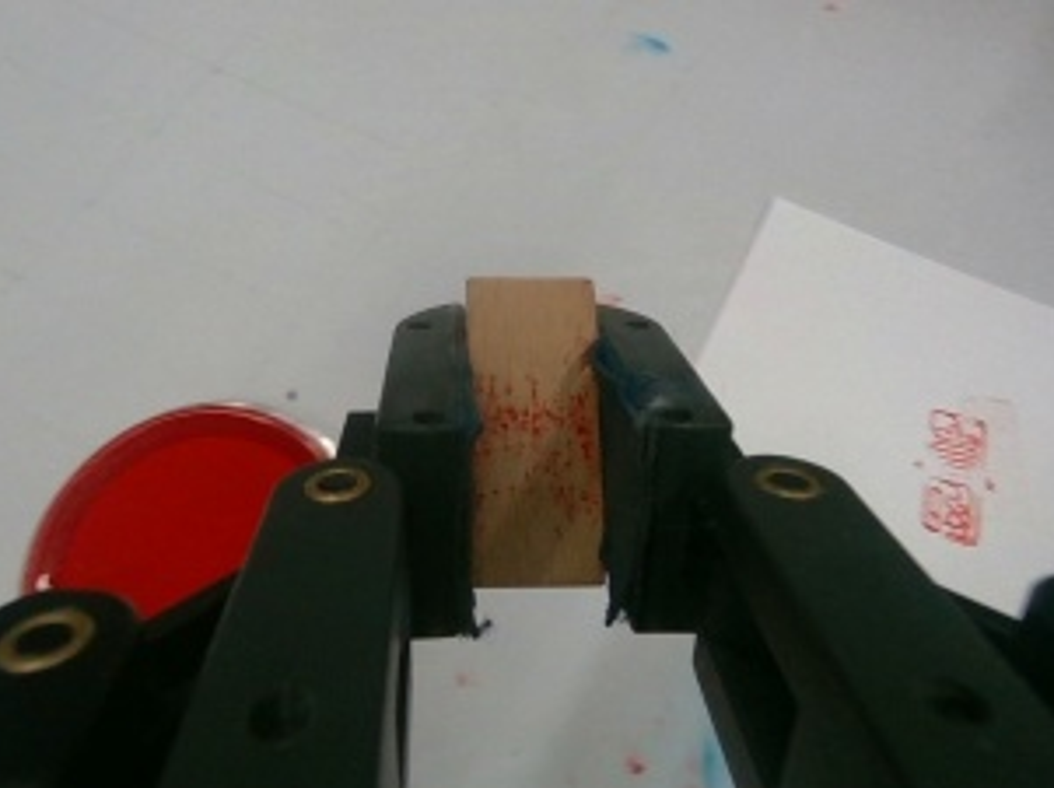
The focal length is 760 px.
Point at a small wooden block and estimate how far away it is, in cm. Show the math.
Position in the image: (530, 316)
Opposite edges: (530, 280), (539, 585)
Size in the image = sqrt((539 - 530)**2 + (585 - 280)**2) = 305 px
True size ~ 4.0 cm
Depth = focal length * true size / size in the image = 760 * 4.0 / 305 = 10.0 cm
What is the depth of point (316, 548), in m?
0.07
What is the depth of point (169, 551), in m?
0.17
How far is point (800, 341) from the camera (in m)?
0.20
